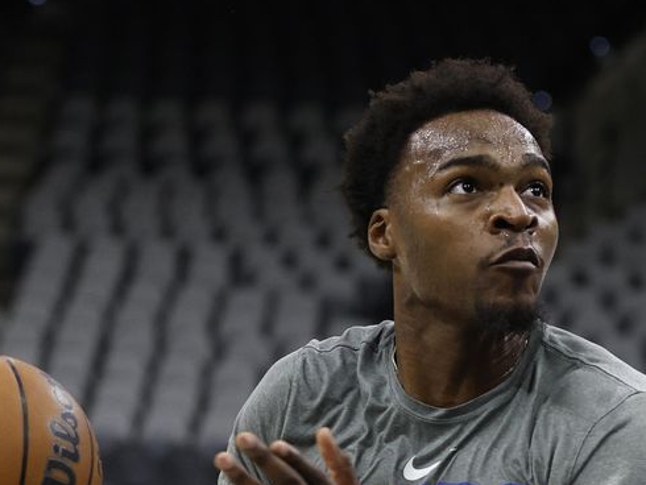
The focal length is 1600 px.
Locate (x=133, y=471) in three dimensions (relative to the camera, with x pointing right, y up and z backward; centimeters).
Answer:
(-97, -118, -821)

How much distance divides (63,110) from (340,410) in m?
10.5

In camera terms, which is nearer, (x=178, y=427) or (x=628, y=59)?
(x=178, y=427)

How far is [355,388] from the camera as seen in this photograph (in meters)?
2.25

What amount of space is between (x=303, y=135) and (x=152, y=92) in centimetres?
137

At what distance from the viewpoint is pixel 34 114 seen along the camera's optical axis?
13.9 m

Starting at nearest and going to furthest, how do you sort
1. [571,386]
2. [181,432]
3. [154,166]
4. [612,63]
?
[571,386]
[181,432]
[154,166]
[612,63]

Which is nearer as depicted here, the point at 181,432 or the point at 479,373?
the point at 479,373

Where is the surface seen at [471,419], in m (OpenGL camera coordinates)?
(0.20, -0.23, -2.11)

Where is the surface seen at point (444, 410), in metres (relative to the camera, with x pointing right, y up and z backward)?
(0.16, -0.23, -2.14)

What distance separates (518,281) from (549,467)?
0.24 meters

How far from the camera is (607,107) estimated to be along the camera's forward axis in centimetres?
1468

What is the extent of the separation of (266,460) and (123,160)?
10.3 m

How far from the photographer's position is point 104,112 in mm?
12535

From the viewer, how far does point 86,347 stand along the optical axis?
9173mm

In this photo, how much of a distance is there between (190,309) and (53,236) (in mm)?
1418

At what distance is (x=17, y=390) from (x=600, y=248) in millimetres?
9363

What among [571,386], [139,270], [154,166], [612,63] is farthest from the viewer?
[612,63]

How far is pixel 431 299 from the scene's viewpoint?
2.14 metres

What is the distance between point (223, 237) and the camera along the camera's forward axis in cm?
1081

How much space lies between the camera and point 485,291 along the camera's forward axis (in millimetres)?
2050

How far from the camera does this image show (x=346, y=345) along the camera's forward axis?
2.34m

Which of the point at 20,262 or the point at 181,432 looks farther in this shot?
the point at 20,262
